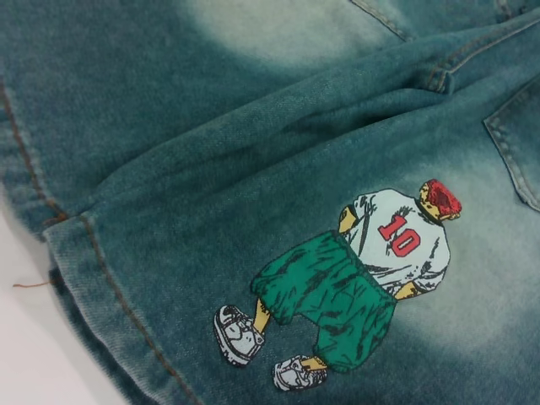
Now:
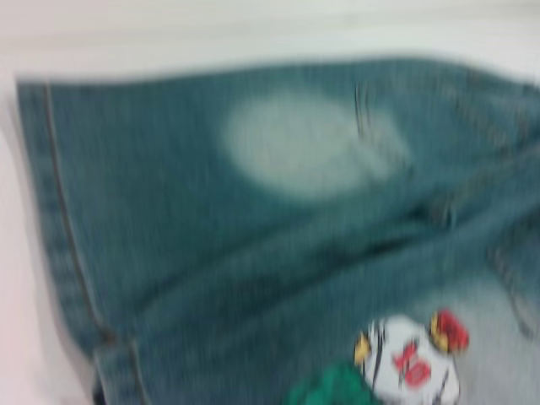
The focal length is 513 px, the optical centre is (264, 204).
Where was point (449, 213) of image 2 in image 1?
[447, 78]
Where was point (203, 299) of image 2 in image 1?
[170, 171]
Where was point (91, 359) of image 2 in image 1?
[43, 239]
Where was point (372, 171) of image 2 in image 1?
[360, 35]
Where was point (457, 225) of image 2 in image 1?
[455, 92]
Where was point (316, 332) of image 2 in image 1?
[298, 205]
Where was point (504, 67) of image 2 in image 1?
out of view
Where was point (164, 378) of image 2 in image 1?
[130, 254]
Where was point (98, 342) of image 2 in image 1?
[53, 219]
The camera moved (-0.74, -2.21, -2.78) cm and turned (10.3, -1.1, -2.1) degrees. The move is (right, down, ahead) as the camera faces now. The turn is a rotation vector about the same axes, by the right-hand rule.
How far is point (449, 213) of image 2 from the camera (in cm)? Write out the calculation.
In image 1: (447, 78)
Lens distortion: small
With the camera's turn undone = (447, 78) rotated by (-10.3, 1.1, 2.1) degrees = (456, 179)
Parallax in y = 179 − 213 = -34 px
Pixels from centre = 179 − 204 = -25 px
Depth = (focal length × move down − pixels from centre × move ahead) / parallax = (513 × (-2.21) − (-25) × (-2.78)) / (-34) = (-1133.73 − 69.5) / (-34) = -1203.23 / (-34) = 35.4 cm
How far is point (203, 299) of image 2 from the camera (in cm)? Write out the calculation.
In image 1: (170, 171)
Lens distortion: small
With the camera's turn undone = (170, 171) rotated by (-10.3, 1.1, 2.1) degrees = (179, 260)
Parallax in y = 260 − 299 = -39 px
Pixels from centre = 260 − 204 = 56 px
Depth = (focal length × move down − pixels from centre × move ahead) / parallax = (513 × (-2.21) − 56 × (-2.78)) / (-39) = (-1133.73 − (-155.68)) / (-39) = -978.05 / (-39) = 25.1 cm
